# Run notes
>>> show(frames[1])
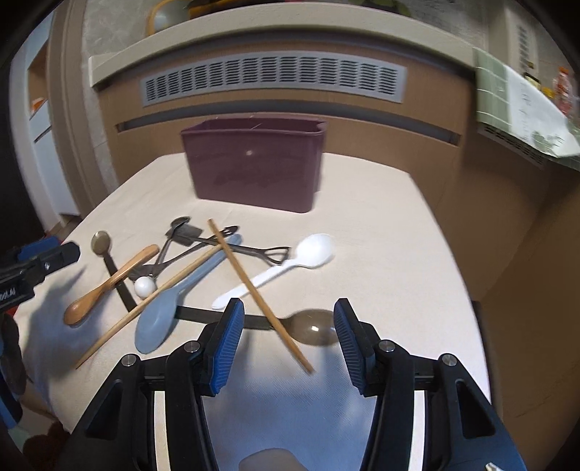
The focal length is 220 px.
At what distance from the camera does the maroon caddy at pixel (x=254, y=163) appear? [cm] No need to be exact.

25

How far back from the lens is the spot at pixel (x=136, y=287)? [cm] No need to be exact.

18

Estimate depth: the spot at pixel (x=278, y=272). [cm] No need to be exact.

21

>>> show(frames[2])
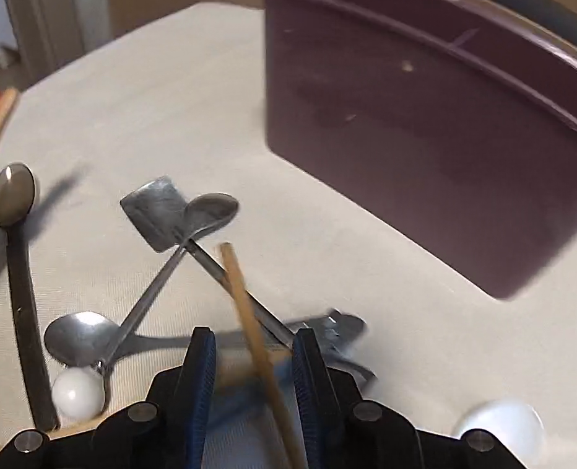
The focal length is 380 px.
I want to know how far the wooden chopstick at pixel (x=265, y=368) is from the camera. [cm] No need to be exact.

15

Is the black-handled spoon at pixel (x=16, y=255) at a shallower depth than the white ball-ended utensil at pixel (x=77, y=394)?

No

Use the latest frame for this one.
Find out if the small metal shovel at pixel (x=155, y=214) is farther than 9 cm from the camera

Yes

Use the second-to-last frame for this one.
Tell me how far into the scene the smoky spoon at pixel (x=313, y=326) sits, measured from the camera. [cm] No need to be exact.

17

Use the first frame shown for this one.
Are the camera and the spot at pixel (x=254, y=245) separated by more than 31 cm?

No

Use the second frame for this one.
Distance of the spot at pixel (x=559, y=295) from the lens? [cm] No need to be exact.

18

